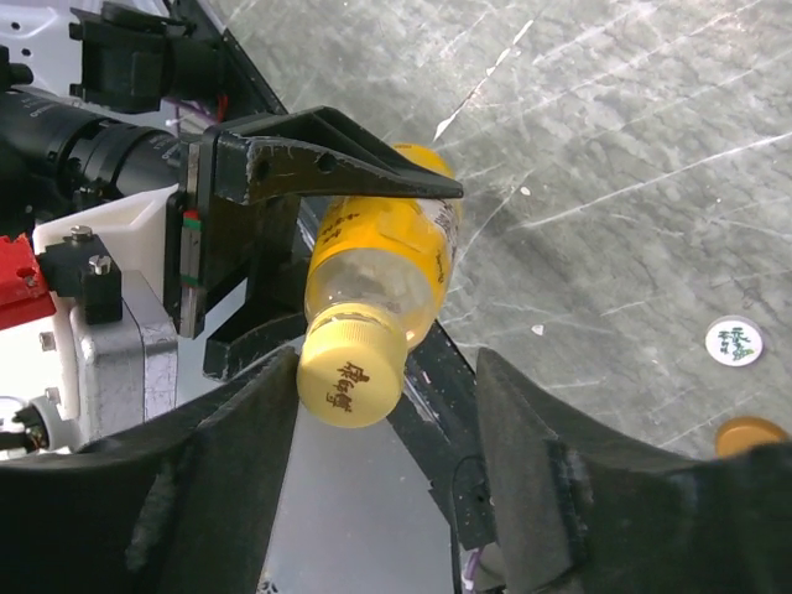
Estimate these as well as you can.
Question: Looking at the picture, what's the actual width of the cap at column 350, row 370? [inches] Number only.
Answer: 1.1

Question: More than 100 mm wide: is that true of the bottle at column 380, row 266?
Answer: No

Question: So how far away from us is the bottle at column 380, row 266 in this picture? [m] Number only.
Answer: 0.168

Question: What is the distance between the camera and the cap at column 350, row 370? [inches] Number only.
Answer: 5.1

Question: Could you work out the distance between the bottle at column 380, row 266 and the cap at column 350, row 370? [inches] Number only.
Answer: 1.9

